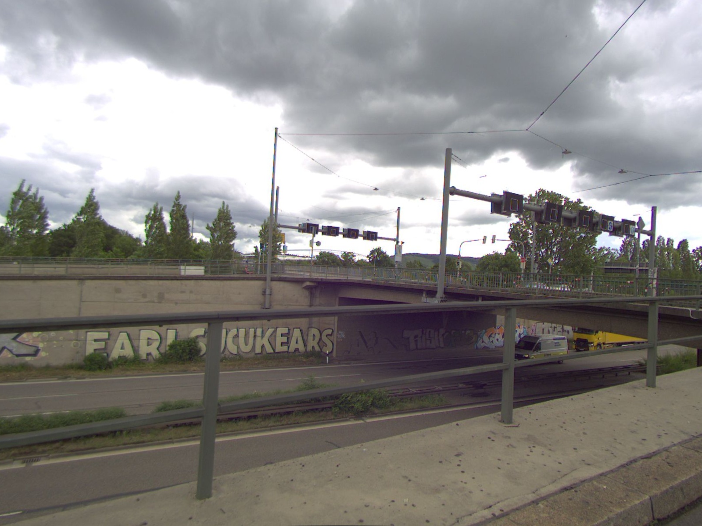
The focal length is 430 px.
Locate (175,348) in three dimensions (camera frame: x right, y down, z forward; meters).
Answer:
(-12.68, 5.92, 30.94)

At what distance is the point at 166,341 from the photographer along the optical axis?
31.2 meters

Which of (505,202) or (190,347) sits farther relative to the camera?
(190,347)

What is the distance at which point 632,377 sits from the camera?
3435 cm

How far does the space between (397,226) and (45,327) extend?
4646 centimetres

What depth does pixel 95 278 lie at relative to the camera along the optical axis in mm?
28990

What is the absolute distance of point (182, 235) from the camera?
157 ft

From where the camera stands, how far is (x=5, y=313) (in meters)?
26.4

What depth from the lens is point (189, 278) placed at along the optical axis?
32.2m

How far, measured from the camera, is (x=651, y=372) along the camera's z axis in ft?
121

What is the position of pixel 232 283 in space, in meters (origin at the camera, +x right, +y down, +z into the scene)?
(-9.33, 1.55, 33.85)

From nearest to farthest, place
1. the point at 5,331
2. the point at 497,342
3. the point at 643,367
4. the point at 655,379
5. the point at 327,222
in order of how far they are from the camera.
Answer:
the point at 5,331 → the point at 655,379 → the point at 643,367 → the point at 497,342 → the point at 327,222

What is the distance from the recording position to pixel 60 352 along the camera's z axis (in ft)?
91.5

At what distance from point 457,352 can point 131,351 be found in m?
29.0

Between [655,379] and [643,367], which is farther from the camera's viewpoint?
[643,367]

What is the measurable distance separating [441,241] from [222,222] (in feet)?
87.7

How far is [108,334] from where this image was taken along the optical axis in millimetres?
29337

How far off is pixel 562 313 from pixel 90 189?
39411 millimetres

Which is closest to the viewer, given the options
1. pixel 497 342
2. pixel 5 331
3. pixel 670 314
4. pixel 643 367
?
pixel 670 314

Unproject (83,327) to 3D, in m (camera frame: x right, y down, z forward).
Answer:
(-17.92, 4.15, 28.58)

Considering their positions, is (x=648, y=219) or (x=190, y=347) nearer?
(x=190, y=347)

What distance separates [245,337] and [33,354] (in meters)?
13.9

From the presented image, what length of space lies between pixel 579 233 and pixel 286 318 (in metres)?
63.7
